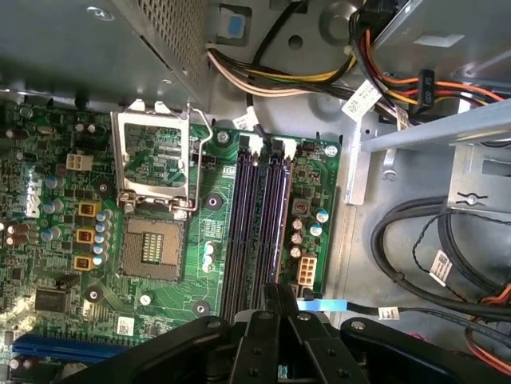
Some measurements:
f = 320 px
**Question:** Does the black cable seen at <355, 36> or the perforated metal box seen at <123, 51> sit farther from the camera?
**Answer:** the black cable

